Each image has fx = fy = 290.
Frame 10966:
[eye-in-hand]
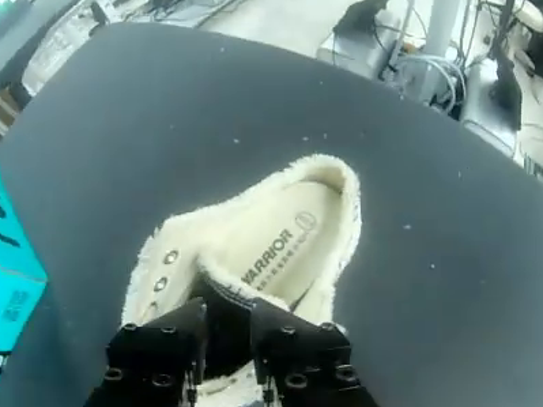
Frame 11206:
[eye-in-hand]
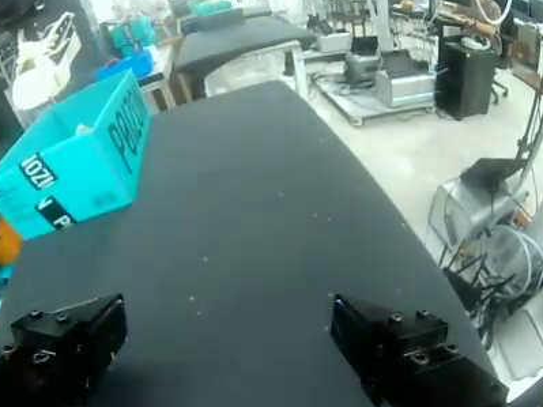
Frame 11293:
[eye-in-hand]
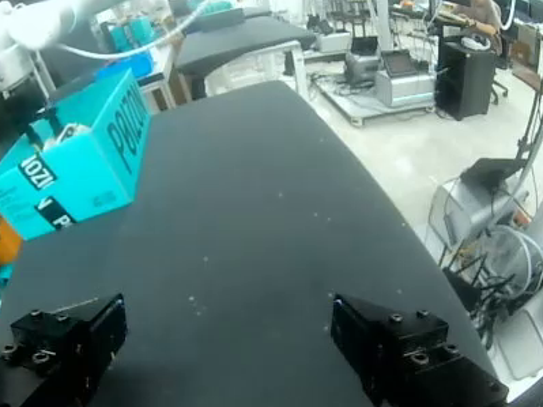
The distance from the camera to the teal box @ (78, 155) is 37.2 centimetres.
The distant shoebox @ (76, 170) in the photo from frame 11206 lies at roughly 38.6 centimetres from the camera.
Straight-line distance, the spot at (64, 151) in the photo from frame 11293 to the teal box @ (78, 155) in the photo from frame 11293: 2.5 centimetres.
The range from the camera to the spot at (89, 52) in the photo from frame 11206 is 129.7 centimetres.
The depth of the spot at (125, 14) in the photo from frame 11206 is 375.8 centimetres.
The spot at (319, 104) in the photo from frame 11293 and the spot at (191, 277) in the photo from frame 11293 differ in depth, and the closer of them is the spot at (191, 277) in the photo from frame 11293.
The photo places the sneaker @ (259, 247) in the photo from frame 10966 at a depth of 19.5 centimetres.
